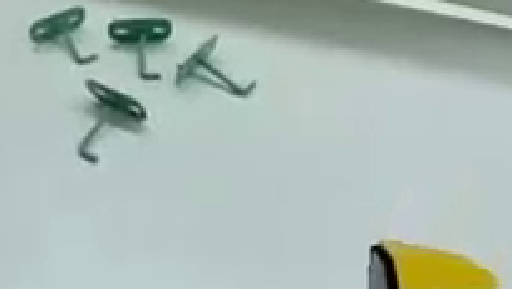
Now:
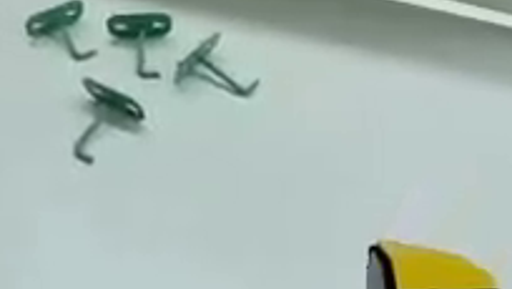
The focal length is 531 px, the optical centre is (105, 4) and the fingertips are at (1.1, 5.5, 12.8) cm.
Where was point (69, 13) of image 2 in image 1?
[71, 19]
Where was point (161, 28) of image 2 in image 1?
[161, 33]
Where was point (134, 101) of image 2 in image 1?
[136, 102]
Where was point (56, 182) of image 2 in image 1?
[59, 183]
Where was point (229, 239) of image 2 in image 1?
[230, 235]
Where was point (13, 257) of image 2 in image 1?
[20, 255]
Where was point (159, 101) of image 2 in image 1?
[160, 102]
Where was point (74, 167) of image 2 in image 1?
[77, 167]
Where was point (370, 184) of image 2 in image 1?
[364, 186]
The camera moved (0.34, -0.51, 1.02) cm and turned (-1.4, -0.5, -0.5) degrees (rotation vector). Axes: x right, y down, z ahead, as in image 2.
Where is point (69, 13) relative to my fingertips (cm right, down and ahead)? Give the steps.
Match in image 1: (71, 19)
Lens distortion: small
With the camera's turn undone = (71, 19) rotated by (1.4, 0.5, 0.5) degrees = (76, 6)
Shift in x = 76 - 69 = 7 px, too small to triangulate
Depth by eye: about 38.0 cm
Right of the camera = (x - centre x) * depth / focal length = (69 - 105) * 38.0 / 531 = -2.6 cm
Down from the camera = (y - centre y) * depth / focal length = (13 - 4) * 38.0 / 531 = 0.6 cm
Offset = (right, down, depth) - fingertips = (-2.6, 0.6, 38.0) - (1.1, 5.5, 12.8) = (-3.7, -4.9, 25.2) cm
Is that point where the fingertips would close? no
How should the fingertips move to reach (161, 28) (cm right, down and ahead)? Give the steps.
Match in image 1: (161, 33)
Lens distortion: small
With the camera's turn undone = (161, 33) rotated by (1.4, 0.5, 0.5) degrees = (165, 21)
Shift in y = 21 - 28 = -7 px, too small to triangulate
Depth by eye: about 36.1 cm
Right of the camera = (x - centre x) * depth / focal length = (161 - 105) * 36.1 / 531 = 3.8 cm
Down from the camera = (y - centre y) * depth / focal length = (28 - 4) * 36.1 / 531 = 1.6 cm
Offset = (right, down, depth) - fingertips = (3.8, 1.6, 36.1) - (1.1, 5.5, 12.8) = (2.7, -3.9, 23.3) cm
Is that point where the fingertips would close? no
